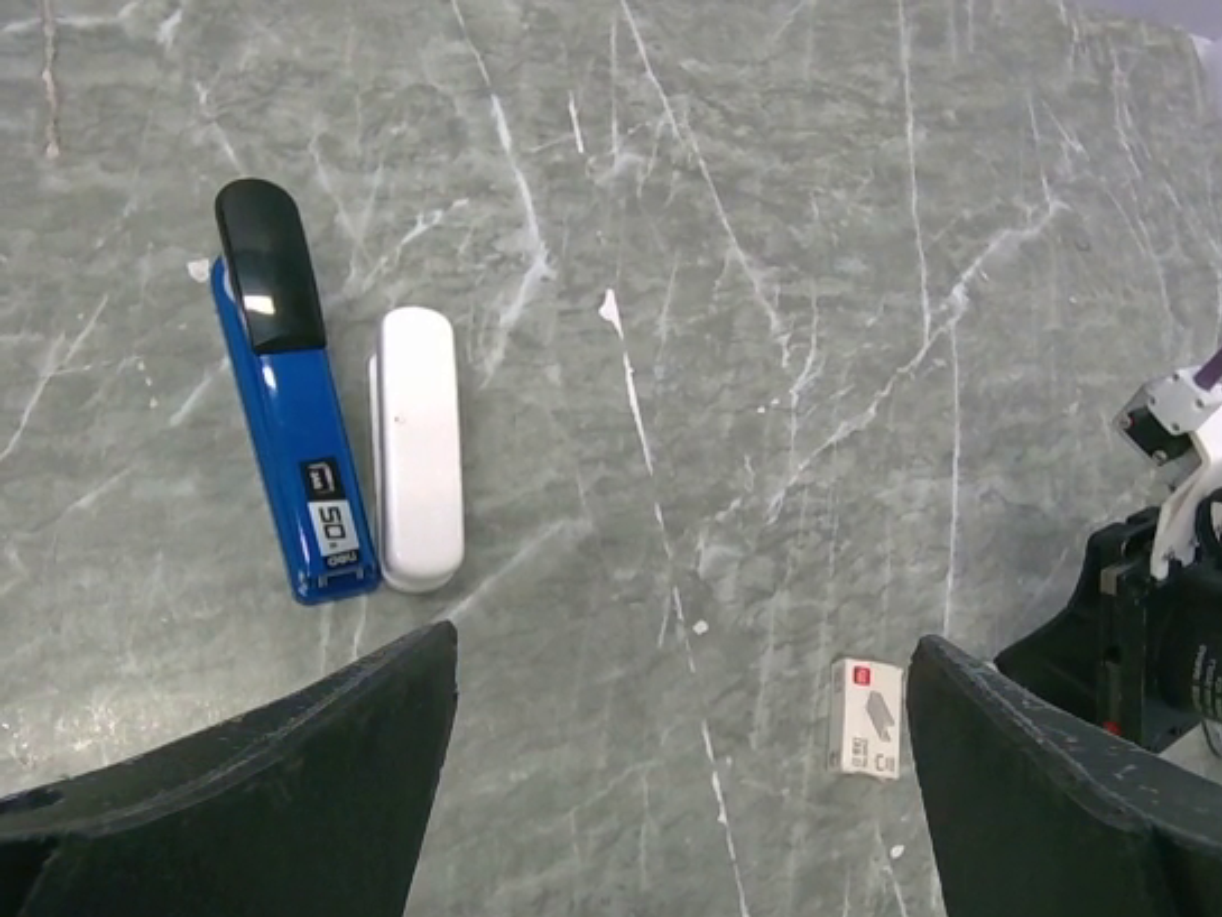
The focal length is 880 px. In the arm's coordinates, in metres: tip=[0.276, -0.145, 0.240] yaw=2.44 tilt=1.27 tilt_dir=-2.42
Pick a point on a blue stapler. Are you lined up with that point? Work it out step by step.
Blue stapler: at (294, 404)
Where the gripper would land if lowered straight down: (447, 770)
Gap right in the image ≈ -0.076 m
Gap up in the image ≈ 0.118 m
Image right, in the arm's axes = (cos(yaw), sin(yaw)) = (cos(2.44), sin(2.44)) = (-0.764, 0.645)
Image up, in the arm's axes = (-sin(yaw), cos(yaw)) = (-0.645, -0.764)
Move = gap right · image right + gap up · image up = -0.076 · (-0.764, 0.645) + 0.118 · (-0.645, -0.764) = (-0.018, -0.139) m
Goal = tip + move = (0.276, -0.145) + (-0.018, -0.139) = (0.258, -0.284) m
Distance to move = √((-0.018)² + (-0.139)²) = 0.140 m
Lined up (within 0.02 m)? 0.140 ≥ 0.02, so no
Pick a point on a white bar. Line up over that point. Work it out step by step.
White bar: at (415, 447)
Where the gripper would land if lowered straight down: (447, 770)
Gap right in the image ≈ -0.033 m
Gap up in the image ≈ 0.111 m
Image right, in the arm's axes = (cos(yaw), sin(yaw)) = (cos(2.44), sin(2.44)) = (-0.764, 0.645)
Image up, in the arm's axes = (-sin(yaw), cos(yaw)) = (-0.645, -0.764)
Move = gap right · image right + gap up · image up = -0.033 · (-0.764, 0.645) + 0.111 · (-0.645, -0.764) = (-0.046, -0.106) m
Goal = tip + move = (0.276, -0.145) + (-0.046, -0.106) = (0.230, -0.251) m
Distance to move = √((-0.046)² + (-0.106)²) = 0.116 m
Lined up before the move (within 0.02 m)? 0.116 ≥ 0.02, so no
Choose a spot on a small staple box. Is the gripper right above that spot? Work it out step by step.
Small staple box: at (868, 718)
Where the gripper would land if lowered straight down: (447, 770)
Gap right in the image ≈ 0.184 m
Gap up in the image ≈ 0.031 m
Image right, in the arm's axes = (cos(yaw), sin(yaw)) = (cos(2.44), sin(2.44)) = (-0.764, 0.645)
Image up, in the arm's axes = (-sin(yaw), cos(yaw)) = (-0.645, -0.764)
Move = gap right · image right + gap up · image up = 0.184 · (-0.764, 0.645) + 0.031 · (-0.645, -0.764) = (-0.161, 0.095) m
Goal = tip + move = (0.276, -0.145) + (-0.161, 0.095) = (0.115, -0.050) m
Distance to move = √((-0.161)² + 0.095²) = 0.187 m
Lined up (within 0.02 m)? 0.187 ≥ 0.02, so no
